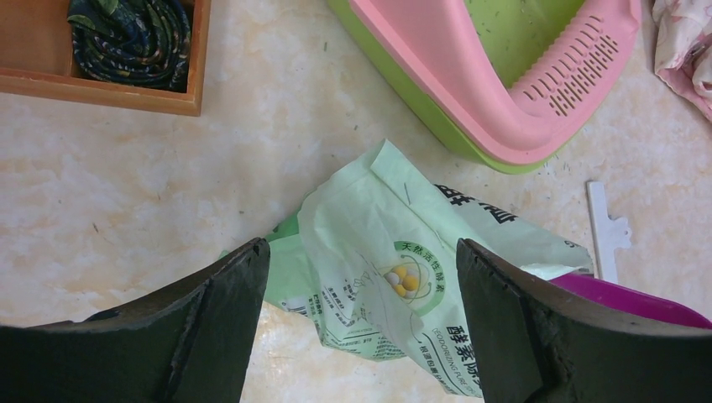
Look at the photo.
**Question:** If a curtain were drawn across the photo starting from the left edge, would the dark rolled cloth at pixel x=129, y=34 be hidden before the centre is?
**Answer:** yes

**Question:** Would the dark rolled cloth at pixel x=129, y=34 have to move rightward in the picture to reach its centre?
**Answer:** yes

